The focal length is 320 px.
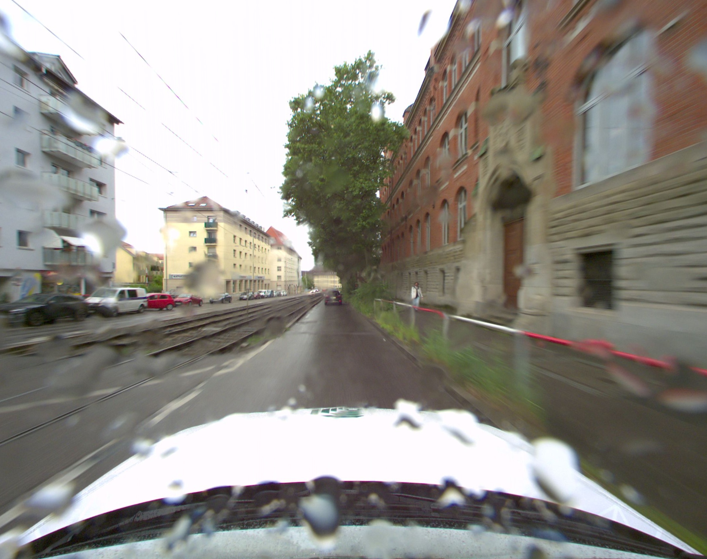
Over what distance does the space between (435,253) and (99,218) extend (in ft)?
97.3

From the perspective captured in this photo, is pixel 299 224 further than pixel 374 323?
Yes

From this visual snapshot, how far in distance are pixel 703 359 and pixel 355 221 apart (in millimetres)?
17672

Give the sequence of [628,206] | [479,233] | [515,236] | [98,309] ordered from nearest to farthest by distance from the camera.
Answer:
[628,206] < [515,236] < [479,233] < [98,309]

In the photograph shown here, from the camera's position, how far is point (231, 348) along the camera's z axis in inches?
356

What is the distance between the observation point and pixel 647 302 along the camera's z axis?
605 cm

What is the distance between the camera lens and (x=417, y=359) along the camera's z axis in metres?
6.50

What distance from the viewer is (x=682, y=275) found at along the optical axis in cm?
545

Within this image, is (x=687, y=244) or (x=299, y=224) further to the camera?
(x=299, y=224)

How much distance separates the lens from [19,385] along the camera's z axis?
4.80 metres

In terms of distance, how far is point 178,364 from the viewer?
6544mm

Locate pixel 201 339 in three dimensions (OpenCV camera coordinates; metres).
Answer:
(-5.20, 2.01, 10.40)

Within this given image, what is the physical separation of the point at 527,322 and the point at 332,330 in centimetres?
624

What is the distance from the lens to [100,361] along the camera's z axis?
6695mm

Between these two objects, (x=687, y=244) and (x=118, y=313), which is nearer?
(x=687, y=244)

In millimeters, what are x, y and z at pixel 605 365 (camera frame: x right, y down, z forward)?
(4316, 1475, 5781)

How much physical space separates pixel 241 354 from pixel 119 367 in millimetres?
2498

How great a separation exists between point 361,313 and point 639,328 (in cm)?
1334

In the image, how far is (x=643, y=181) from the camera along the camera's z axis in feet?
20.2

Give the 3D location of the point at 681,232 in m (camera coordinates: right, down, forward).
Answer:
(5.23, -0.73, 5.51)

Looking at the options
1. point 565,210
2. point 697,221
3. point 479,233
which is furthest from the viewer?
point 479,233

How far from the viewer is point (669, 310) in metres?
5.62

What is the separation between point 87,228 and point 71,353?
21433 mm
